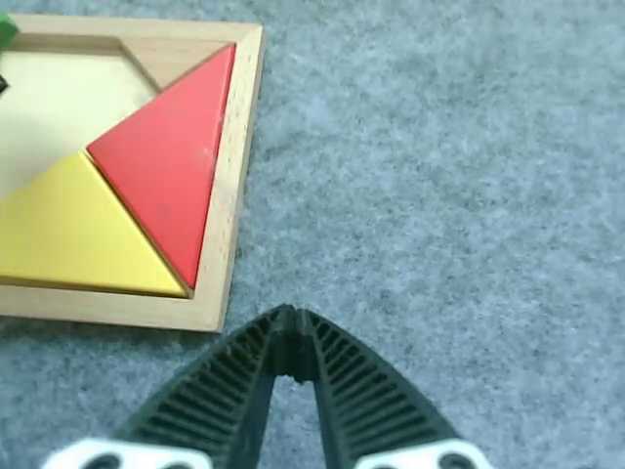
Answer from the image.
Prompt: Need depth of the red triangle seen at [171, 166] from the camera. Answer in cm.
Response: 15.6 centimetres, roughly.

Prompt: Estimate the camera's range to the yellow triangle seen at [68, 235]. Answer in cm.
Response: Somewhere near 14.9 centimetres.

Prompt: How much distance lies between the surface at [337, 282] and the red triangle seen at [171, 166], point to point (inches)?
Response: Approximately 2.8 inches.

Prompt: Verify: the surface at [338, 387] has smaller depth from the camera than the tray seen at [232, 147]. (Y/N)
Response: Y

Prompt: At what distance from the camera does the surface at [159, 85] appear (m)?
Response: Close to 0.166 metres.

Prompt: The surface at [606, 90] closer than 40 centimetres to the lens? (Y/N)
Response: Y

